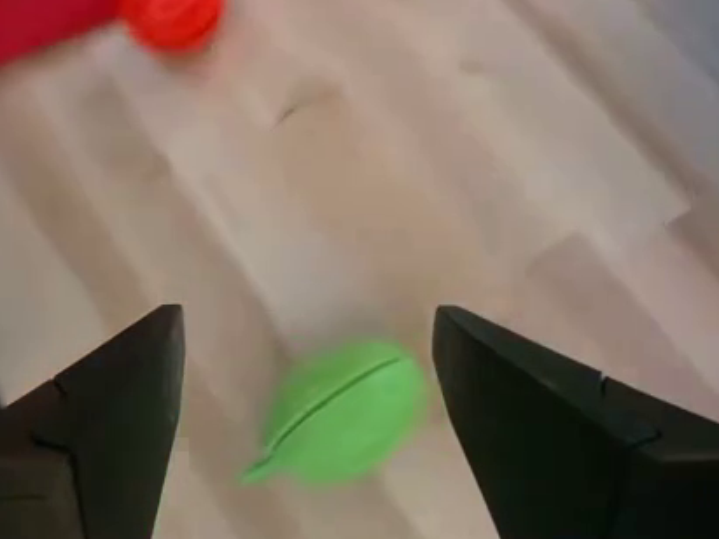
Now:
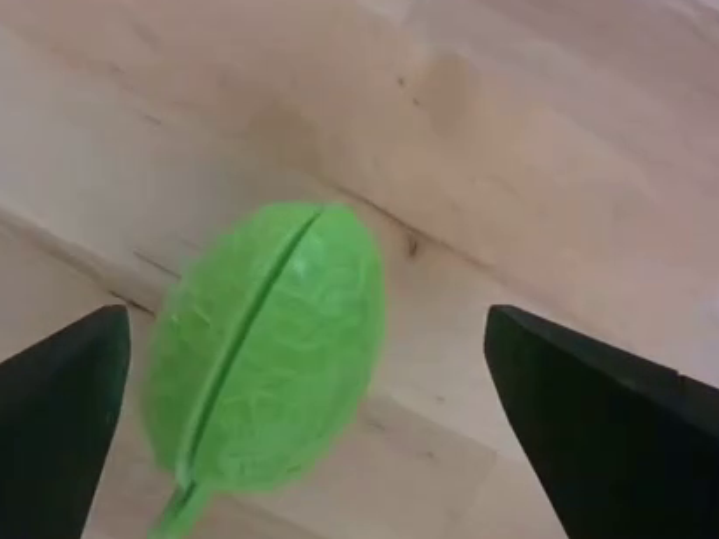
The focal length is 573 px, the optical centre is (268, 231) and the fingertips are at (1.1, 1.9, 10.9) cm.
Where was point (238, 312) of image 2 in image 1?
[333, 387]
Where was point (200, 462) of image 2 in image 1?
[280, 449]
